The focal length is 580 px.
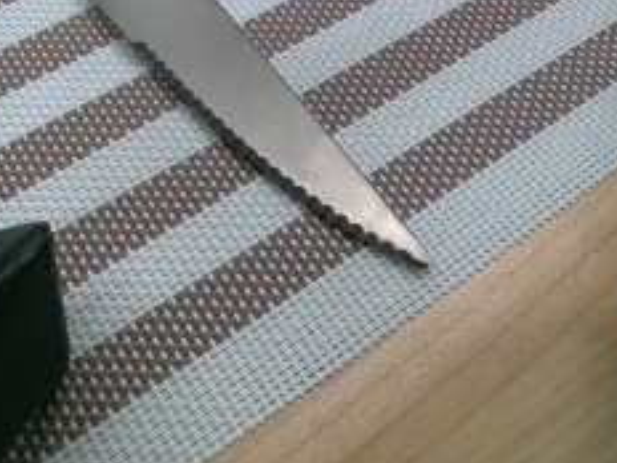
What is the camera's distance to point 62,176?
108 mm

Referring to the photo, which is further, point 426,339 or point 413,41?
point 413,41

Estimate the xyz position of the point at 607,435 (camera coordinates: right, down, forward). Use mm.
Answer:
(47, 32, 89)

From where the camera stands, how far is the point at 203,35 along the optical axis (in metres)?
0.123

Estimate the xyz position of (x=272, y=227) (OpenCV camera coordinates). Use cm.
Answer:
(-0.6, -0.1, 10.4)

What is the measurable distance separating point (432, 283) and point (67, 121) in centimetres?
7.6

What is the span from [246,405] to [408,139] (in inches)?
2.28

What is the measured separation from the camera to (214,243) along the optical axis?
0.103 m

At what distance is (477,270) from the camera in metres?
0.101

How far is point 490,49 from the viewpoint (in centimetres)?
12.2

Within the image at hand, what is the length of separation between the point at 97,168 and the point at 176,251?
0.078ft

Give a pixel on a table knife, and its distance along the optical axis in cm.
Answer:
[253,107], 11.5 cm

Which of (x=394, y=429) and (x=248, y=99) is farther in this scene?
(x=248, y=99)

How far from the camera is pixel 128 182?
0.108 metres

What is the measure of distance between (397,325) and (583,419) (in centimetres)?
3.3

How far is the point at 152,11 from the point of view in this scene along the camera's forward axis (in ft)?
0.411

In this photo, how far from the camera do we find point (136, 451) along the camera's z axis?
88mm

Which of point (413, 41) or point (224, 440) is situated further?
point (413, 41)
